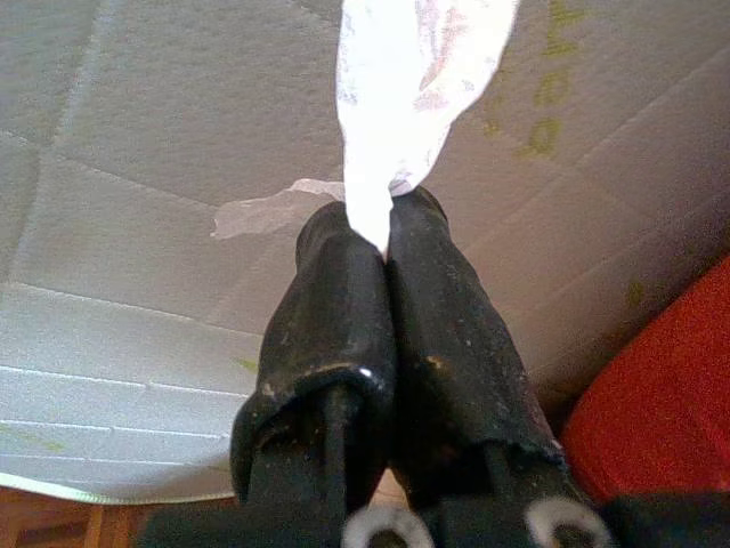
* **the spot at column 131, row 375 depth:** 32.6 cm
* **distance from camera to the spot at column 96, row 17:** 13.5 cm
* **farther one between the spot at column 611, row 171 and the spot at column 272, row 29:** the spot at column 611, row 171
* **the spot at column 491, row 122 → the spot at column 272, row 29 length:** 9.6 cm
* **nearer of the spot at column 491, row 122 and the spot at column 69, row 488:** the spot at column 491, row 122
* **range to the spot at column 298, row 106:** 17.0 cm
